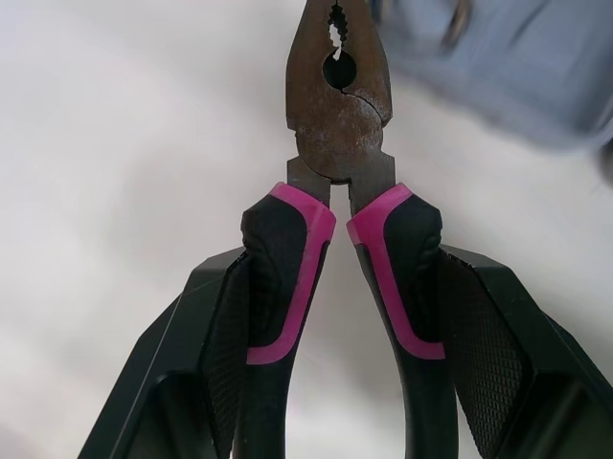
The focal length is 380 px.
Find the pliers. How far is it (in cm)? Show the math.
Position in the image: (337, 90)
Edge pixels: (242, 229), (441, 229)
Size in the image = 441 − 242 = 199 px
Physical size ≈ 4.8 cm
Distance from the camera = focal length × physical size / size in the image = 380 × 4.8 / 199 = 9.2 cm
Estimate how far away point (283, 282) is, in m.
0.09
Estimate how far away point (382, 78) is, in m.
0.10
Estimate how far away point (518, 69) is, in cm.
16.5
